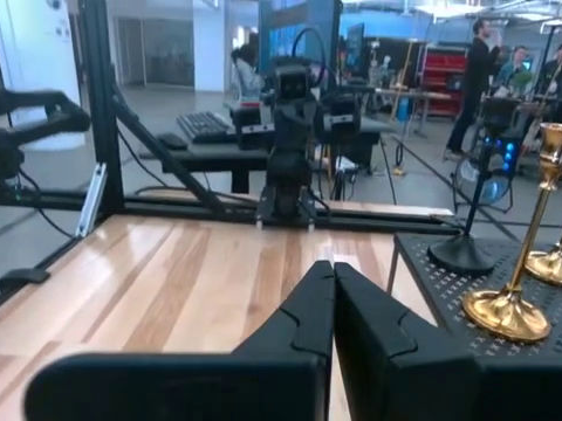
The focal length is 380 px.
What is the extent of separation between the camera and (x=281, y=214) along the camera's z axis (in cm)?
77.2

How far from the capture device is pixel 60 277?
0.559 m

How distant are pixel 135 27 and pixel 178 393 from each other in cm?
492.6

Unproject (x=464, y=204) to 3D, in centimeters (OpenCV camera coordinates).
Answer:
(163.6, -5.8, 332.8)

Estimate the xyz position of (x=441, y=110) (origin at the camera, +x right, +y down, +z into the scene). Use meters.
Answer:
(2.110, -1.312, 4.897)

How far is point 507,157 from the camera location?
11.972 ft

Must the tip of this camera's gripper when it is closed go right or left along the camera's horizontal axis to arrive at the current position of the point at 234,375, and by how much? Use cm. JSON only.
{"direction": "left", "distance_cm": 1.9}

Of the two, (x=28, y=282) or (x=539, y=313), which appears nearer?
(x=539, y=313)

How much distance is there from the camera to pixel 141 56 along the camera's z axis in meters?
4.366

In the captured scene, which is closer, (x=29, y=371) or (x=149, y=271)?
(x=29, y=371)

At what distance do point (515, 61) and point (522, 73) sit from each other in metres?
0.153

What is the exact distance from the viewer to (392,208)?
88.4 cm

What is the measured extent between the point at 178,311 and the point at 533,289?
0.408 metres

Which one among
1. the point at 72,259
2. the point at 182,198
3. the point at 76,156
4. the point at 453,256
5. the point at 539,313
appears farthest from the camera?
the point at 76,156

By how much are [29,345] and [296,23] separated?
101.2cm

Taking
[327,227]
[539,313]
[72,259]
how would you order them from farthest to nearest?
[327,227]
[72,259]
[539,313]

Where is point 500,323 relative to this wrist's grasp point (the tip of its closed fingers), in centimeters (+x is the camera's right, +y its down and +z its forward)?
(15.4, 6.8, 17.6)

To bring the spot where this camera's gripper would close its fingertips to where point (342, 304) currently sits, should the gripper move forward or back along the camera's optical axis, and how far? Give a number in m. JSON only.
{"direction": "back", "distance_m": 0.026}

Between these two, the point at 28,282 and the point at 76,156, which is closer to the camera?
the point at 28,282

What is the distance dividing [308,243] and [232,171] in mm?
441

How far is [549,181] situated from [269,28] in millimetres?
1211

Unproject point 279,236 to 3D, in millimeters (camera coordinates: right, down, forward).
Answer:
(-3, 50, 727)

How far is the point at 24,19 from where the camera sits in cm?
321.6

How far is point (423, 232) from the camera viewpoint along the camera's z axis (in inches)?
30.45

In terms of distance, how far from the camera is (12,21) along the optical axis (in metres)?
3.205

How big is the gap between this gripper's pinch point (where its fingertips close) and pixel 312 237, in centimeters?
62.4

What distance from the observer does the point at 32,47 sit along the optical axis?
3.307 meters
